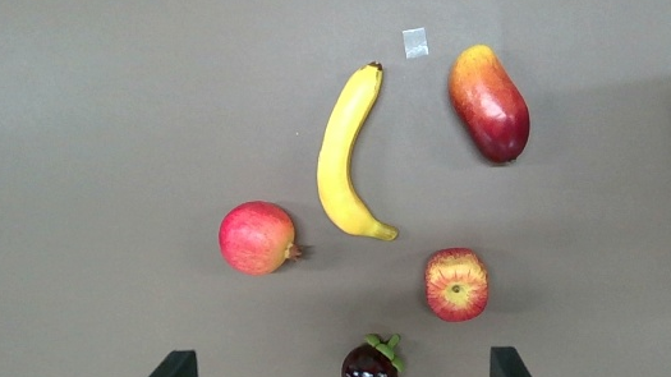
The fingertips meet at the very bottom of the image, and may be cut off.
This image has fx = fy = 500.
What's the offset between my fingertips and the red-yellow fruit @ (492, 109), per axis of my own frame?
12.0cm to the right / 9.6cm up / 32.4cm forward.
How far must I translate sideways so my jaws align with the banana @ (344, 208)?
2.6cm to the left.
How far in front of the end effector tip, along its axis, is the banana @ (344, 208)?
35.6cm.
